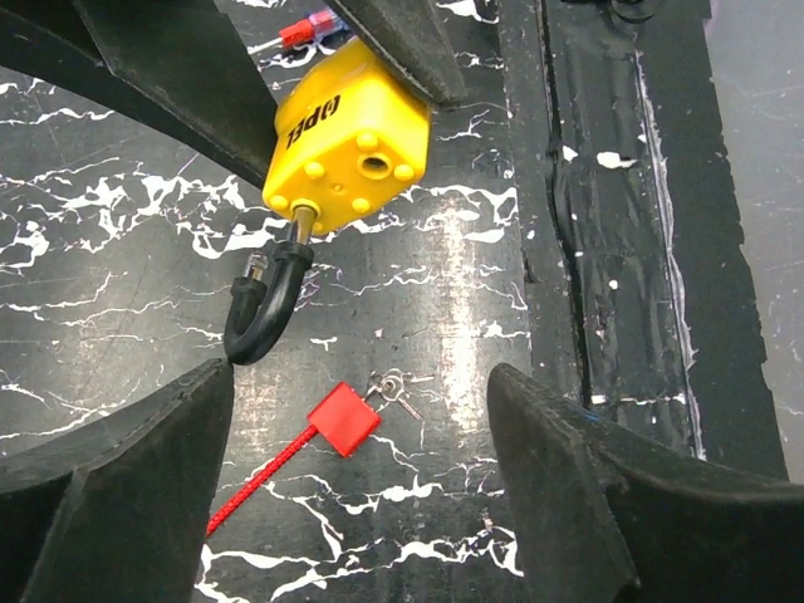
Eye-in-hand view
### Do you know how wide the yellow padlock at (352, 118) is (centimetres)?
about 4.6 cm

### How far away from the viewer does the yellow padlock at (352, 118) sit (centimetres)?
about 12.4 cm

